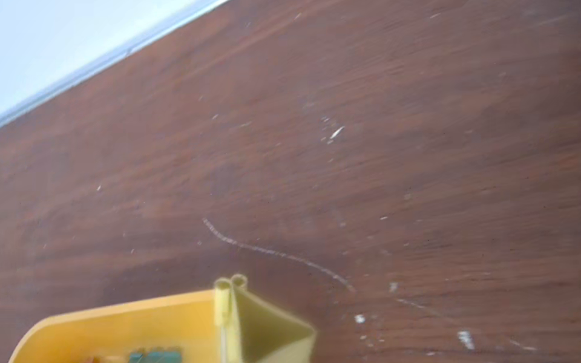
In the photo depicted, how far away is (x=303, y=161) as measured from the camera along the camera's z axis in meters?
0.337

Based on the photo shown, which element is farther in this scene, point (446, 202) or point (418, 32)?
point (418, 32)

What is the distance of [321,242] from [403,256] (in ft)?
0.180

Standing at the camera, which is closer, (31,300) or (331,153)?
(331,153)

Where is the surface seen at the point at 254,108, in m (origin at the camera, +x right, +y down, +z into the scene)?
(-0.035, -0.061, 0.382)

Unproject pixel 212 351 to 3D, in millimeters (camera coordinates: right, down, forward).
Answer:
(-57, 118, 287)

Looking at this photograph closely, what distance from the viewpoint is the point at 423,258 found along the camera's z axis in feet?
0.890

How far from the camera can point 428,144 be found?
0.305 metres

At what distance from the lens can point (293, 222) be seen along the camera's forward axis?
0.315 metres

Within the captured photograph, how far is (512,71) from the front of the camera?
1.005 ft

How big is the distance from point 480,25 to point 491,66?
1.38 inches

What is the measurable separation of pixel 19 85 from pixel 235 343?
598mm

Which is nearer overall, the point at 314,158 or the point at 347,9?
the point at 314,158

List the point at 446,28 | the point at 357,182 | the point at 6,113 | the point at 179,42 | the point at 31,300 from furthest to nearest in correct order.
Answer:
the point at 6,113 → the point at 179,42 → the point at 31,300 → the point at 446,28 → the point at 357,182

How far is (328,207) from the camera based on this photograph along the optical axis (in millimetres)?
311

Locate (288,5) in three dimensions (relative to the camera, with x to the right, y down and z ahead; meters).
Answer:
(-0.006, -0.158, 0.424)

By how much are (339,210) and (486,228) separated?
0.288 ft

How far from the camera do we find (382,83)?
34.2 centimetres

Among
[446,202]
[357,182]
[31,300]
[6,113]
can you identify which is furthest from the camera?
[6,113]

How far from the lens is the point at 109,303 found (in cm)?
34.5

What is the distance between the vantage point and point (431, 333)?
250 millimetres

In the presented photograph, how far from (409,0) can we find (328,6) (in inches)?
2.75

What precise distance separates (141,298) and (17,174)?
0.319 m
